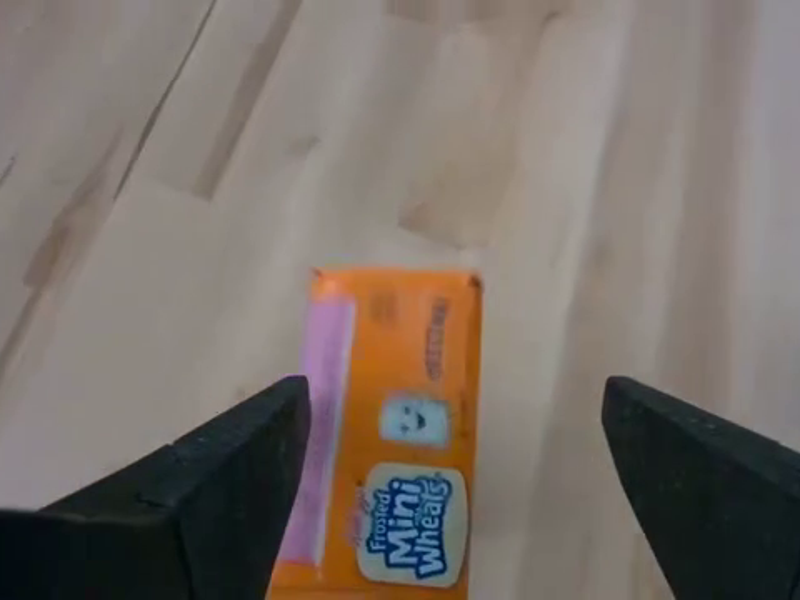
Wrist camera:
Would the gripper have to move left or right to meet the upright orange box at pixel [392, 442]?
left
